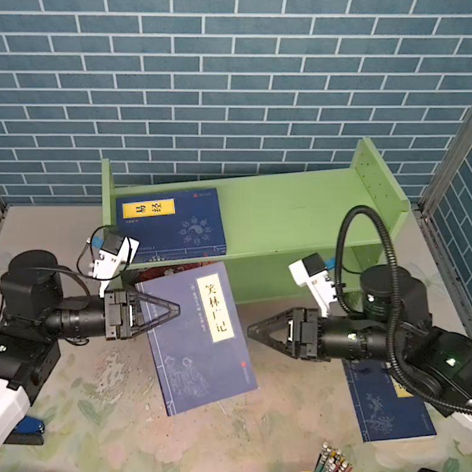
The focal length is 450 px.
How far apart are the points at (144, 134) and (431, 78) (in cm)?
66.0
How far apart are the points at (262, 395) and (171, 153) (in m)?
0.621
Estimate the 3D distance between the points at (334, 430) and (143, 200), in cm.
56.8
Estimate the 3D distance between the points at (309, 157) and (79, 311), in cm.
78.6
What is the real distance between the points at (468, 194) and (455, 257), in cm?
17.2
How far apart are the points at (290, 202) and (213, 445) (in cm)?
48.4
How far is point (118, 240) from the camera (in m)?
0.626
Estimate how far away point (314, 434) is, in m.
0.857
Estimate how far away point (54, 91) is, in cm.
101.8
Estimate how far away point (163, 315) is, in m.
0.630
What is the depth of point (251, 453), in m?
0.835
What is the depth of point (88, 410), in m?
0.889
